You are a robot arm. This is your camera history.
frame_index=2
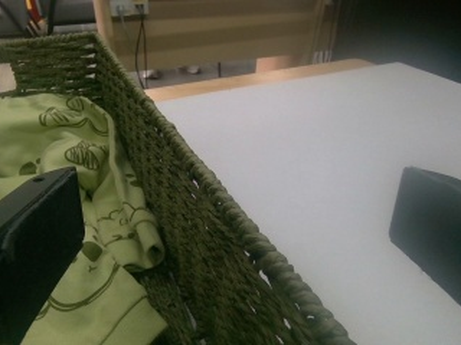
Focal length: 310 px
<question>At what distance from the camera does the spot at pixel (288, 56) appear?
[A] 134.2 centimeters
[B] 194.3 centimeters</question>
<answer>[B] 194.3 centimeters</answer>
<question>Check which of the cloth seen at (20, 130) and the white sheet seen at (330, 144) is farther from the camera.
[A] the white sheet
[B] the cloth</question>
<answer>[A] the white sheet</answer>
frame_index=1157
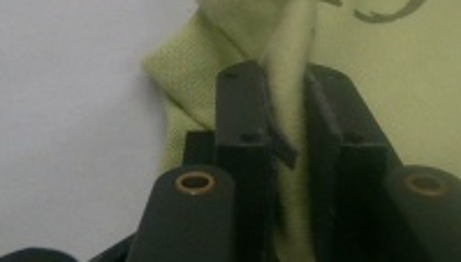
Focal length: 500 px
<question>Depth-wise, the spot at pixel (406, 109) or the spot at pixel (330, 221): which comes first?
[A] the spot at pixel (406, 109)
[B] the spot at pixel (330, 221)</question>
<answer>[B] the spot at pixel (330, 221)</answer>
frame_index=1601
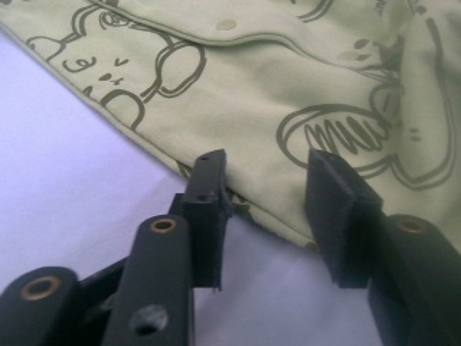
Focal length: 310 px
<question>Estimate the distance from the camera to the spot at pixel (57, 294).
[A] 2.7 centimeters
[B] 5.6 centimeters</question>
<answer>[B] 5.6 centimeters</answer>
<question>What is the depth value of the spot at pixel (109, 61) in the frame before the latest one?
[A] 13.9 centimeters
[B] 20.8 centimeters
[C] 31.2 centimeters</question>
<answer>[A] 13.9 centimeters</answer>
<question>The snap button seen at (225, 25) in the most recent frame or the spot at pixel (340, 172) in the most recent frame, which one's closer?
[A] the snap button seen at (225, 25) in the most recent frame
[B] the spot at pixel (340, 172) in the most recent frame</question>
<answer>[B] the spot at pixel (340, 172) in the most recent frame</answer>
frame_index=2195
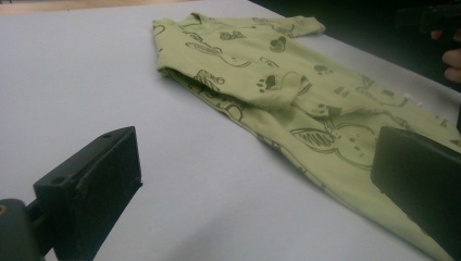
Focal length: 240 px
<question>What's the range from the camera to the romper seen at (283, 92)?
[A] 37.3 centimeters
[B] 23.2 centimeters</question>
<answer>[B] 23.2 centimeters</answer>
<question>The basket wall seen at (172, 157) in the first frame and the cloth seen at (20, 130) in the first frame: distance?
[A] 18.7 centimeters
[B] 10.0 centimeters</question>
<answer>[A] 18.7 centimeters</answer>
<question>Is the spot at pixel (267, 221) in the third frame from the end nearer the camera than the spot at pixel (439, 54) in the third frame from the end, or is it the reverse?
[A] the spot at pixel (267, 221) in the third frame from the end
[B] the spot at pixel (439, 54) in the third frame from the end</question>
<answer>[A] the spot at pixel (267, 221) in the third frame from the end</answer>
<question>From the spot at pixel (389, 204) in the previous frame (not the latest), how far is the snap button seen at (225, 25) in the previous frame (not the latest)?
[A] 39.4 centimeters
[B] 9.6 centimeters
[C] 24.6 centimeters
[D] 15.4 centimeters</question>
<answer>[B] 9.6 centimeters</answer>
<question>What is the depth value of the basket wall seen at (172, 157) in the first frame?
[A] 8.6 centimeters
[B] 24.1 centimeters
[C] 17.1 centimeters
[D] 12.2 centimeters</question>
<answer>[C] 17.1 centimeters</answer>
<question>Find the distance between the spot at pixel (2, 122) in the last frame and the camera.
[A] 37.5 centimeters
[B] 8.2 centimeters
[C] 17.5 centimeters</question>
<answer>[C] 17.5 centimeters</answer>
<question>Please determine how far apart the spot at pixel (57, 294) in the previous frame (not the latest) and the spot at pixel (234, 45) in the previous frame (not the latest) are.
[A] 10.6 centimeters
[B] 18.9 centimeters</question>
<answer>[A] 10.6 centimeters</answer>
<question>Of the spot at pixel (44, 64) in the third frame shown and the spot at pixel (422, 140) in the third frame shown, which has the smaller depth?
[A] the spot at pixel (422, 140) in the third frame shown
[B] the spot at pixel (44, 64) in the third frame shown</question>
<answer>[A] the spot at pixel (422, 140) in the third frame shown</answer>
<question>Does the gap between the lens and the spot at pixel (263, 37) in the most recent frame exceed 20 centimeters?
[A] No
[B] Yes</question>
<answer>[B] Yes</answer>
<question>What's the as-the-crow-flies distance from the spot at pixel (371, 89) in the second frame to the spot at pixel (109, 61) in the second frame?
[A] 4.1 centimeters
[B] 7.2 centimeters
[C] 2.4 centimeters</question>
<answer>[B] 7.2 centimeters</answer>
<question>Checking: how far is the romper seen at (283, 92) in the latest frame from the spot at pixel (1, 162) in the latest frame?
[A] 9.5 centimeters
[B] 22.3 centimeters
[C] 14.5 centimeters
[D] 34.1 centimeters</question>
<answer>[B] 22.3 centimeters</answer>
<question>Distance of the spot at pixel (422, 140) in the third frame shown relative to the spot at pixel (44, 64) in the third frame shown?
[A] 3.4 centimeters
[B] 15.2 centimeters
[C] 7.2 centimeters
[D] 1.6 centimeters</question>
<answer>[B] 15.2 centimeters</answer>
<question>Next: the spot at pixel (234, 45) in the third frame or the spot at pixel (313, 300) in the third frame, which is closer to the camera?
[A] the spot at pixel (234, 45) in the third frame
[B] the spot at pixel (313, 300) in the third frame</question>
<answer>[B] the spot at pixel (313, 300) in the third frame</answer>
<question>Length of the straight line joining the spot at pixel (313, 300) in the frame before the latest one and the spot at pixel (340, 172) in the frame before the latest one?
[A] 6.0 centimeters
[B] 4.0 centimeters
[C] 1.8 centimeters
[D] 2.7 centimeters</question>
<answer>[B] 4.0 centimeters</answer>
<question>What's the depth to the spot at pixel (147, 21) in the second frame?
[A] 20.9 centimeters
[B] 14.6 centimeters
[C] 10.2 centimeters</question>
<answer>[B] 14.6 centimeters</answer>
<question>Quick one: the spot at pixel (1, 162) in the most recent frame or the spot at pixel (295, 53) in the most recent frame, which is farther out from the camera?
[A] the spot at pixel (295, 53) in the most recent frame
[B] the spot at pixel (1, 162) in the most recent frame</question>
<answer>[A] the spot at pixel (295, 53) in the most recent frame</answer>
